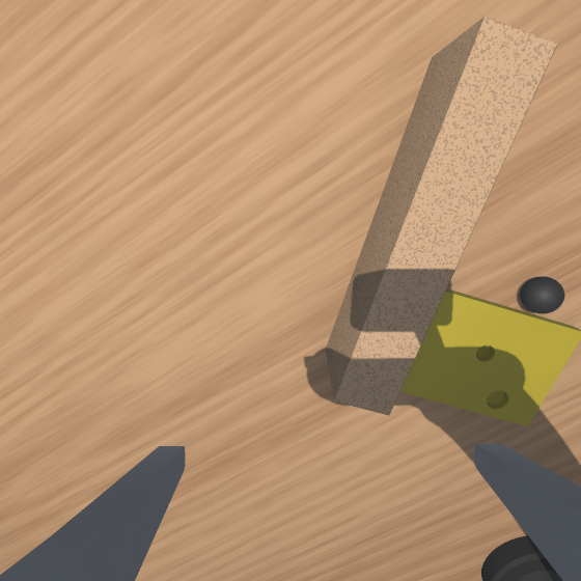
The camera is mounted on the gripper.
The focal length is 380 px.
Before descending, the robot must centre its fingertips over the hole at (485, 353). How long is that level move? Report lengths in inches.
Approx. 6 inches.

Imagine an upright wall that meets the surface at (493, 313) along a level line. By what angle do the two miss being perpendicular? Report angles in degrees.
Approx. 0 degrees.

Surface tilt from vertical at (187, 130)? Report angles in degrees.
Approx. 90 degrees.

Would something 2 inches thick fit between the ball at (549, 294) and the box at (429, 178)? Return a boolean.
True

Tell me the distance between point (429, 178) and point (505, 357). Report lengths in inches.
Approx. 7 inches.

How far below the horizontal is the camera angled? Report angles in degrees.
Approx. 71 degrees.

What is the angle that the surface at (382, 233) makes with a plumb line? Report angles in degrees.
Approx. 0 degrees.

